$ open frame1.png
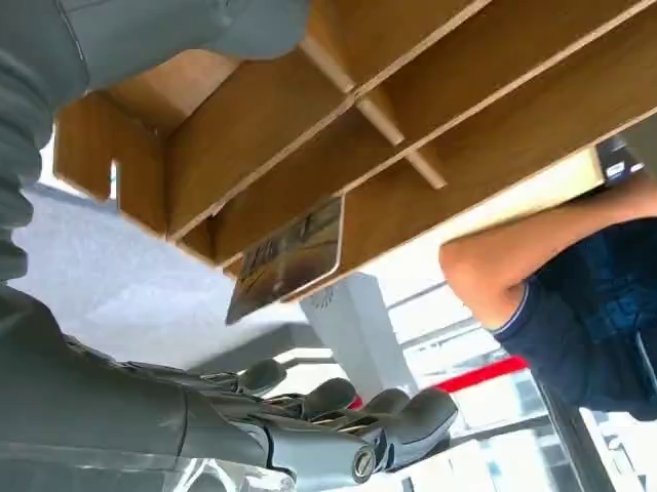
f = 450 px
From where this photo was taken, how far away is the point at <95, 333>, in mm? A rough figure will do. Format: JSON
{"value_mm": 2435}
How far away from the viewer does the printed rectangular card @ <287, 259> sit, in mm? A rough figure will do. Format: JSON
{"value_mm": 168}
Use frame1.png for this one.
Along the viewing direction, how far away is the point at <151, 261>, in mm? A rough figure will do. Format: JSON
{"value_mm": 1964}
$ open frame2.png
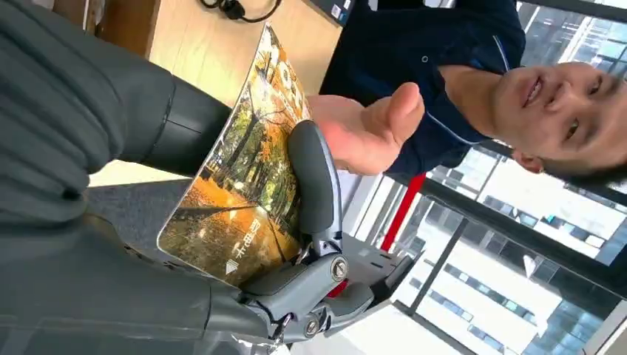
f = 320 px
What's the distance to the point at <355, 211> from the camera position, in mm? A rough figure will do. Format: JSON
{"value_mm": 3455}
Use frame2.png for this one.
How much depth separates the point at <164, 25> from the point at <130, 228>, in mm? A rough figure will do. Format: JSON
{"value_mm": 1007}
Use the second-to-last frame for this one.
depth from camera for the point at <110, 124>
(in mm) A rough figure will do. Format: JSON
{"value_mm": 192}
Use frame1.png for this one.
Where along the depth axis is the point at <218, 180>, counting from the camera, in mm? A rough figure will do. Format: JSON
{"value_mm": 177}
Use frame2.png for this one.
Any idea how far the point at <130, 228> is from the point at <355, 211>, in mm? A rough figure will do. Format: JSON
{"value_mm": 2440}
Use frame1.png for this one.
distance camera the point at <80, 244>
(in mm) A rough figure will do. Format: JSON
{"value_mm": 1709}
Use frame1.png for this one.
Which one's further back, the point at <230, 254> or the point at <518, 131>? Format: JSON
{"value": "point at <230, 254>"}
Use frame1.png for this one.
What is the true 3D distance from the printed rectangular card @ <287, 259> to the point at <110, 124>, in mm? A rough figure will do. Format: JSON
{"value_mm": 101}
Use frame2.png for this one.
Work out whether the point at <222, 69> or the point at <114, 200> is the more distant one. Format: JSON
{"value": "point at <114, 200>"}
